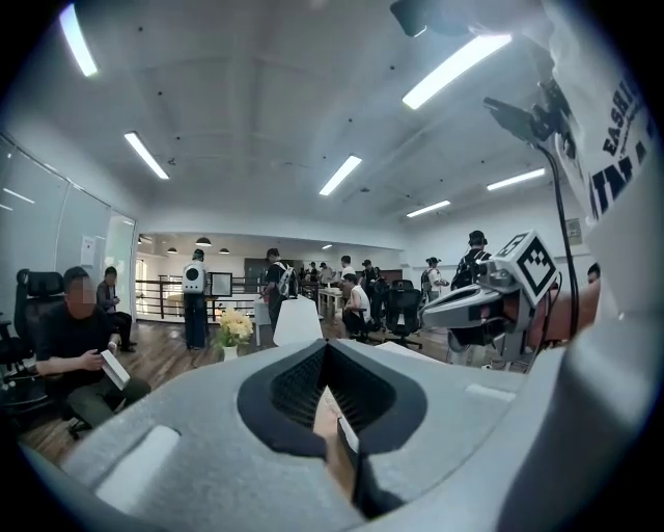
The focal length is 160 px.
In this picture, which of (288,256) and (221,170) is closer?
(221,170)

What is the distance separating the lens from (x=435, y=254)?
4303 mm

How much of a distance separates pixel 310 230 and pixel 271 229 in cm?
96.8

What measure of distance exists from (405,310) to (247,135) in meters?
3.907

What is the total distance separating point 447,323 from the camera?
163mm

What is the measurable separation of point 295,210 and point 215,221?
185.9 centimetres

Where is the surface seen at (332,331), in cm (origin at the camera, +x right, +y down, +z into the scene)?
(7.1, 141.3, 309.6)

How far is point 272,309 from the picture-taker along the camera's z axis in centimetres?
213.9

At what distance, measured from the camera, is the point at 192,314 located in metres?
1.905

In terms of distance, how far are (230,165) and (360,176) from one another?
291.8cm

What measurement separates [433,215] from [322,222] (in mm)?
3583

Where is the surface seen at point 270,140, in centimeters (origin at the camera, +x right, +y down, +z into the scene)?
(-107.8, -226.2, 234.3)

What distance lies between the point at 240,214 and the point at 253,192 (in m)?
0.609

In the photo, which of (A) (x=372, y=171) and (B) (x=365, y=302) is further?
(A) (x=372, y=171)

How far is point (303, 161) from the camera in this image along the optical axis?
2912 millimetres

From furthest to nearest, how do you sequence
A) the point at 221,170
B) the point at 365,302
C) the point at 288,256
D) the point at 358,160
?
the point at 288,256 > the point at 221,170 > the point at 365,302 > the point at 358,160

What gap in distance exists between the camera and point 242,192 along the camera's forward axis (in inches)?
123.78

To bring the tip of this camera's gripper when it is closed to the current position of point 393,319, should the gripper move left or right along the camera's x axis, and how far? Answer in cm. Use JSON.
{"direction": "right", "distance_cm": 96.7}

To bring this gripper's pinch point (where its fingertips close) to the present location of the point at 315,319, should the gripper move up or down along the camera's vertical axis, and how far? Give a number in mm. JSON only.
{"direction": "down", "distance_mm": 188}

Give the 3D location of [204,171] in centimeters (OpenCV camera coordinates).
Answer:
(-285.9, -212.2, 274.1)

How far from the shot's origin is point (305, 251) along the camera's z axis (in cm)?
544.2

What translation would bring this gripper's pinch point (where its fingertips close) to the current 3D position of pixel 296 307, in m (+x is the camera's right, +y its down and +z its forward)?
(-0.144, 0.125, 0.517)

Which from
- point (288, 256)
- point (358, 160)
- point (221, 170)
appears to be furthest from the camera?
point (288, 256)

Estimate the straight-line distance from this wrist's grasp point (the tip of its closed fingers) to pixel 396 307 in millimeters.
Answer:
2357

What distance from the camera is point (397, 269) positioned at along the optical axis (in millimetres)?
5643

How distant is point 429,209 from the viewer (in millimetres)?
3336

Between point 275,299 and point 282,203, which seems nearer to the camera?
point 275,299
